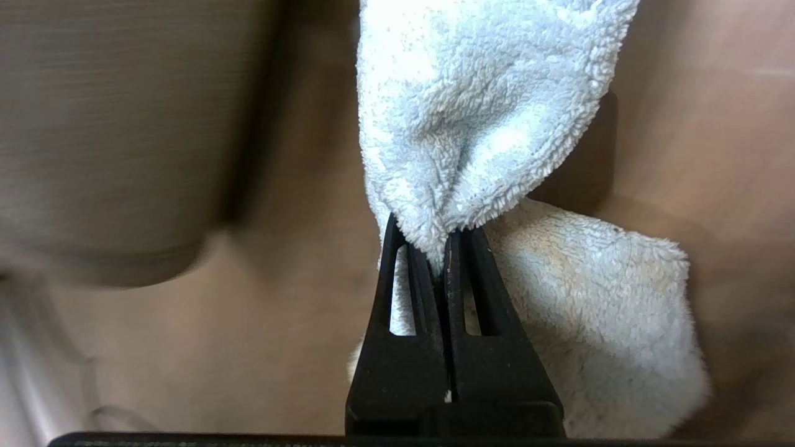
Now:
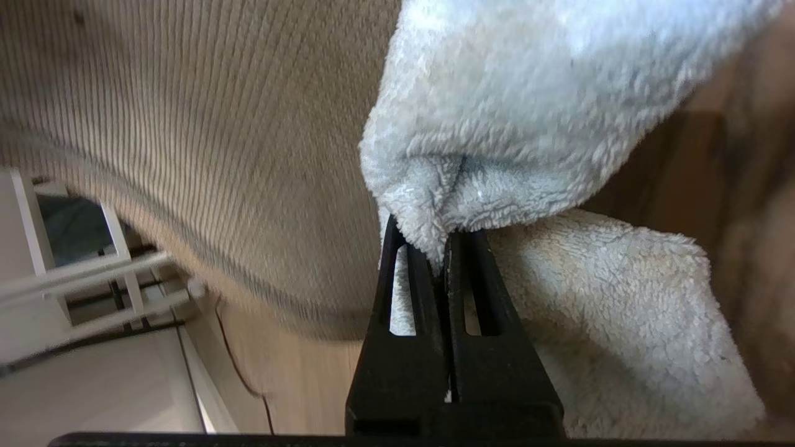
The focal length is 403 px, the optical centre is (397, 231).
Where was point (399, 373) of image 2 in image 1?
on the gripper
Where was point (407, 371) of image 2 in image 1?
on the gripper
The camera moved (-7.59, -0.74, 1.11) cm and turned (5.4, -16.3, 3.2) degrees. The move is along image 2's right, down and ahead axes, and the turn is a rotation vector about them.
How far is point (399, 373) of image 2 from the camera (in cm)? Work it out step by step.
Same point in image 1: it moves with the camera, so can't triangulate
Depth by eye ≈ 7.9 cm
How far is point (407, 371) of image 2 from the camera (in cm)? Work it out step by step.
Same point in image 1: it moves with the camera, so can't triangulate
Depth by eye ≈ 7.9 cm
